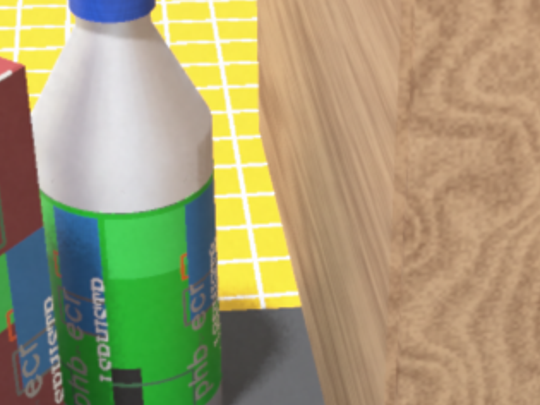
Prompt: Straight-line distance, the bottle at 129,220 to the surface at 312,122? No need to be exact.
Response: about 0.10 meters

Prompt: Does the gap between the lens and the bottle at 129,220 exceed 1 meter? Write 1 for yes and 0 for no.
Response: 0

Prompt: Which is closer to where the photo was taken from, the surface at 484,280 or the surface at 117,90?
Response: the surface at 484,280

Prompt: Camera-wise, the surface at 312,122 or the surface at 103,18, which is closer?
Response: the surface at 103,18

